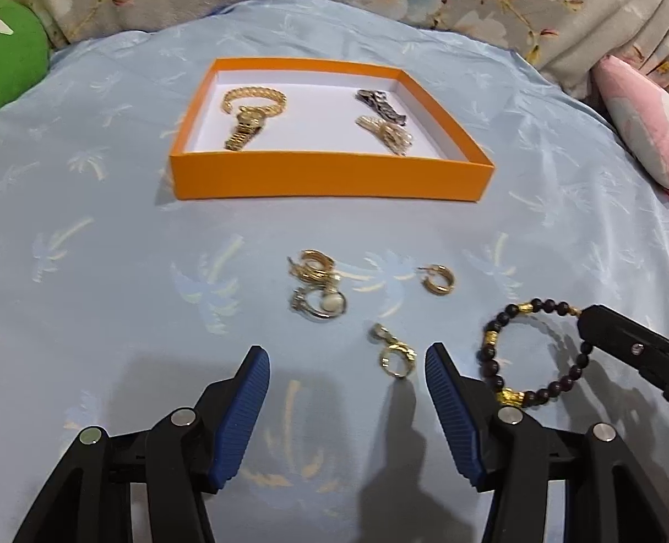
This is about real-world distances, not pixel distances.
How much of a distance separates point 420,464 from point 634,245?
0.314 metres

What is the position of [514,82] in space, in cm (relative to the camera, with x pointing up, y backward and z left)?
(30.9, -43.4, -29.3)

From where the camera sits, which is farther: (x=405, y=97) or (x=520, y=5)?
(x=520, y=5)

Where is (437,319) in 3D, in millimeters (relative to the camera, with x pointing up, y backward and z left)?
(-24, -157, -49)

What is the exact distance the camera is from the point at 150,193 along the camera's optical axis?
0.607 ft

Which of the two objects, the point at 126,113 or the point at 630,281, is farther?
the point at 126,113

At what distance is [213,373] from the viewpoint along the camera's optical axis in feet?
0.408

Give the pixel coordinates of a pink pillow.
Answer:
(659,136)

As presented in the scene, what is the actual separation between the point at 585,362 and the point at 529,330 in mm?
37

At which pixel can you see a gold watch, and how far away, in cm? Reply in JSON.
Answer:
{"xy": [251, 116], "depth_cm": 23.6}

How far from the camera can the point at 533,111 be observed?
42.3 cm

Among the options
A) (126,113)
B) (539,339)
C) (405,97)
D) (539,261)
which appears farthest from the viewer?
(405,97)

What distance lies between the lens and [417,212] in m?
0.208

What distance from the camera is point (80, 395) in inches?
4.09

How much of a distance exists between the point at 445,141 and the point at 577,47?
22.58 inches

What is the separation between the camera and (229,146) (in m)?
0.223

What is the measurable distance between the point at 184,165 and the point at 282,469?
15.5 centimetres

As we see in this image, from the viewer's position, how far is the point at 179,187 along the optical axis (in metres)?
0.177

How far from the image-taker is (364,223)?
19.4cm
